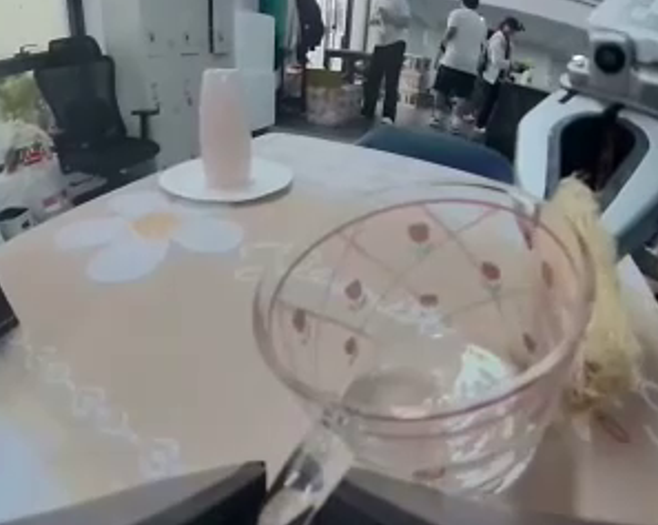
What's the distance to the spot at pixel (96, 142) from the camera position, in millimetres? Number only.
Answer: 1772
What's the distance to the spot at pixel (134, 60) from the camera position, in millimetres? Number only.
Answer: 1721
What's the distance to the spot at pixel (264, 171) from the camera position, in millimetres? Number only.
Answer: 407
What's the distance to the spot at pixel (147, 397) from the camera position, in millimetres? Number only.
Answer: 140
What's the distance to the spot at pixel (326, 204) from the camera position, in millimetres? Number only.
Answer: 353
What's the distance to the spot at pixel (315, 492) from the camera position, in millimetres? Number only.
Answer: 87
